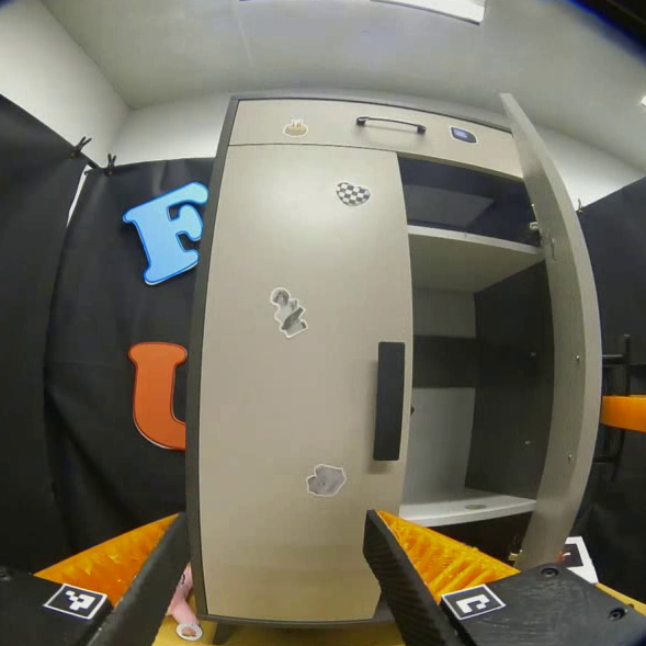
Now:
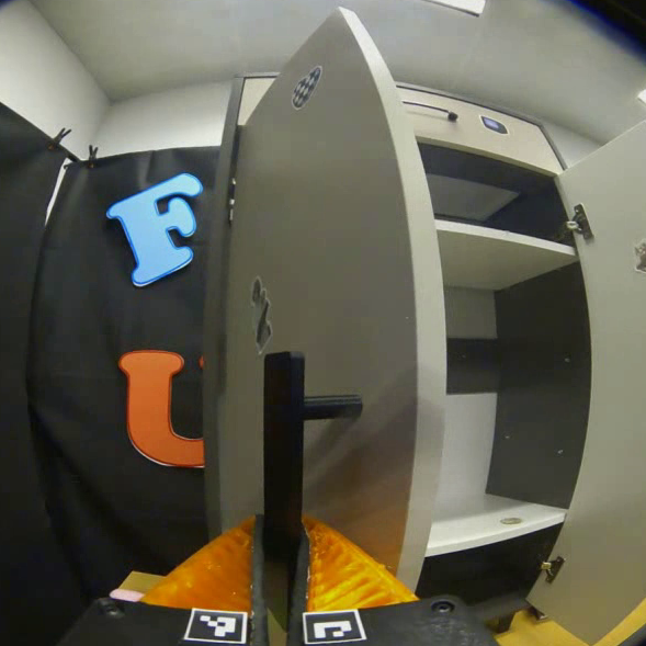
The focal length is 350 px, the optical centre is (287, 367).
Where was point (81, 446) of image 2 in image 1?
[90, 428]
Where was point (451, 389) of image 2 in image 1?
[420, 384]
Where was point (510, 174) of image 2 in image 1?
[483, 182]
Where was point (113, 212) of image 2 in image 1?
[129, 216]
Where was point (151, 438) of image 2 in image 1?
[154, 422]
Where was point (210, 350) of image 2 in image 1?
[195, 342]
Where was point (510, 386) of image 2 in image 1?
[486, 382]
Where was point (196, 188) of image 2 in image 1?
[204, 196]
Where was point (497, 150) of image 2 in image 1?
[465, 160]
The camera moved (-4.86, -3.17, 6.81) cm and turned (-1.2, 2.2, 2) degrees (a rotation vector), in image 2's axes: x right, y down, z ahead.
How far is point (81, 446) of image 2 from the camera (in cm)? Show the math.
In image 1: (90, 428)
Lens distortion: too large to triangulate
Depth by eye ≈ 69.5 cm
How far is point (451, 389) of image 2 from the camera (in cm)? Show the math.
In image 1: (420, 384)
Lens distortion: too large to triangulate
Depth by eye ≈ 60.8 cm
